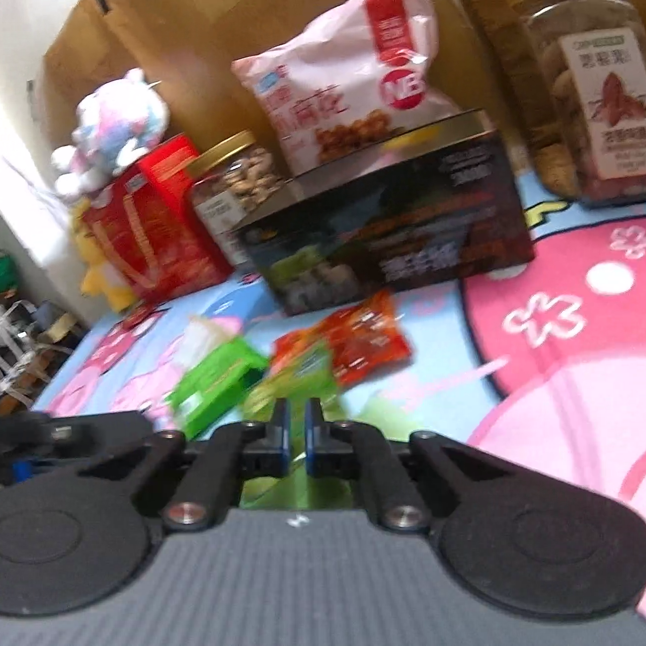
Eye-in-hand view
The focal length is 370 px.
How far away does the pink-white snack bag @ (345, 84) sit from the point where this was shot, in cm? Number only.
29.5
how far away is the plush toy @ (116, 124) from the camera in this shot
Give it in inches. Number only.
15.3
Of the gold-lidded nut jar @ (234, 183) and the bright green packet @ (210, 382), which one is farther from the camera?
gold-lidded nut jar
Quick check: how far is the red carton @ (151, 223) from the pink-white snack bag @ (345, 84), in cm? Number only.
29.2
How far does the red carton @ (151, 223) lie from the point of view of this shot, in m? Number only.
0.442
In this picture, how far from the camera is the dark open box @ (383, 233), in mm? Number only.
219
